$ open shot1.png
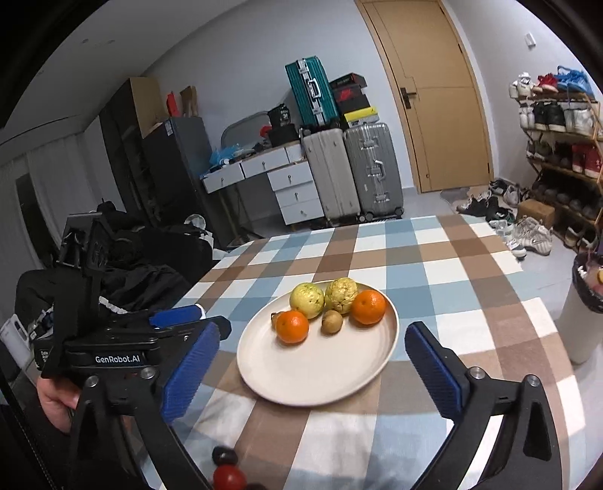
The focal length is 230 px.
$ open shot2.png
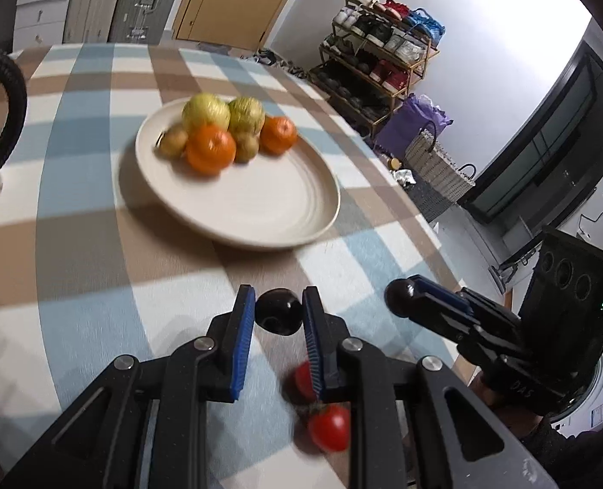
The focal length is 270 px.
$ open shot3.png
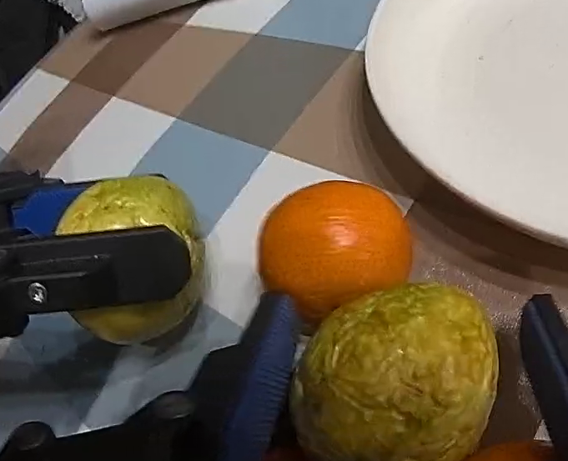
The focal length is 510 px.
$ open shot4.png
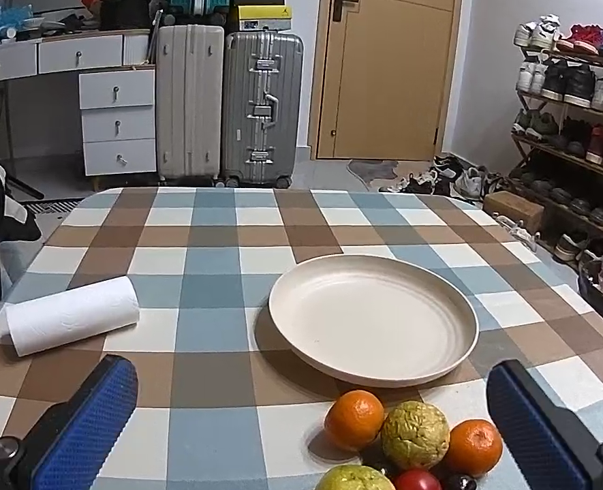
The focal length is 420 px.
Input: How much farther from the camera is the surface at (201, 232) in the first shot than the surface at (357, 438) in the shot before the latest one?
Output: 0.95 m.
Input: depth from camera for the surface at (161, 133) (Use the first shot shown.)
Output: ~1.67 m.
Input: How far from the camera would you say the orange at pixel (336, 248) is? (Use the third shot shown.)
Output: ~0.13 m.
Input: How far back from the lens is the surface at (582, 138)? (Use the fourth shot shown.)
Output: ~1.56 m.
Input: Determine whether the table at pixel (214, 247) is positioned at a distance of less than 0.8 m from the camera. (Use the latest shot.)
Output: Yes.
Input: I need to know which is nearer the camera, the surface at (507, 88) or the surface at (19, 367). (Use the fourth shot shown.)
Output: The surface at (19, 367).
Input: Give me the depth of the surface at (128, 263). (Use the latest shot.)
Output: ~0.51 m.
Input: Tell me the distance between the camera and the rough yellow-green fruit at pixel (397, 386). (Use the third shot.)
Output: ~0.10 m.
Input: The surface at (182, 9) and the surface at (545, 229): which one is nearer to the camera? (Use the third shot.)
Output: The surface at (545, 229).
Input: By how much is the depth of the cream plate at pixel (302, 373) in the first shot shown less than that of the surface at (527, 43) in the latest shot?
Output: 1.38 m.
